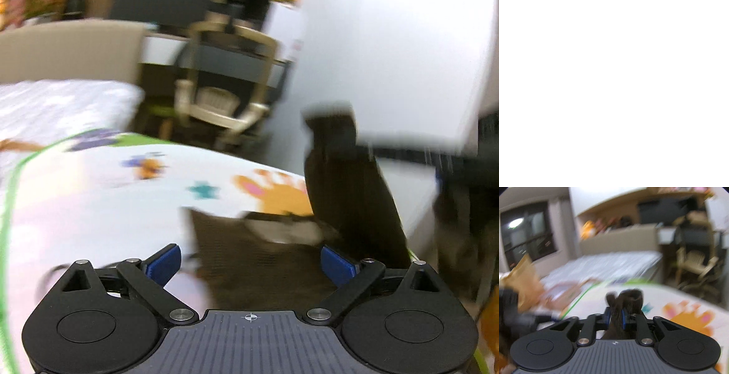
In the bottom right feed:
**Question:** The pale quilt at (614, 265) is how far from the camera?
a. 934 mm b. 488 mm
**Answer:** a

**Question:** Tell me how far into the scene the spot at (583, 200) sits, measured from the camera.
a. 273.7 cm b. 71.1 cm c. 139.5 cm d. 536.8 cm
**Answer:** c

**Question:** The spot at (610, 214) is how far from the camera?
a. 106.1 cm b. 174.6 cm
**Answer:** b

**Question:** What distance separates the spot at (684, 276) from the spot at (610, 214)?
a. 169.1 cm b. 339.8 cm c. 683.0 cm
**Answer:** a

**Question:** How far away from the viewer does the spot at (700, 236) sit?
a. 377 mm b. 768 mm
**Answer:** b

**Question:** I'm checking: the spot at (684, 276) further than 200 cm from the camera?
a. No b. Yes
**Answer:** a

